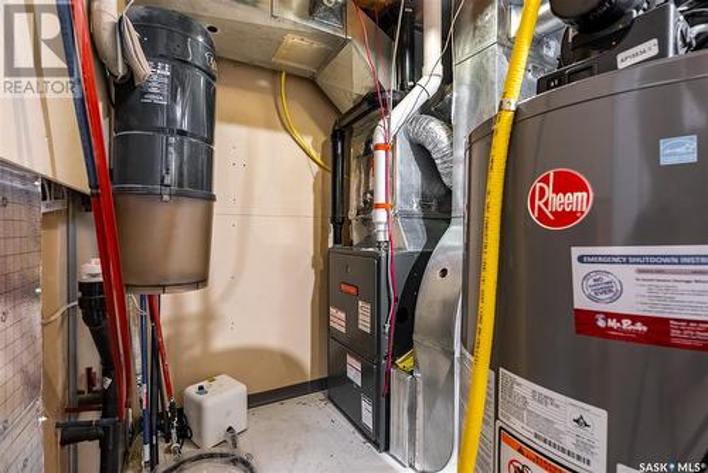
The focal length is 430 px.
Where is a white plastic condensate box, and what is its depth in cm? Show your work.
Position in the image: (215, 409)
Edges: (196, 442), (232, 378)
Size in pixels = √((232 - 196)² + (442 - 378)²) = 73 px
Actual size ≈ 36.0 cm
Distance = focal length · actual size / size in pixels = 430 · 36.0 / 73 = 212.1 cm
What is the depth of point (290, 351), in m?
2.631
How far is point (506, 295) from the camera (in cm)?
91.5
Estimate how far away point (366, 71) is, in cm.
227.6
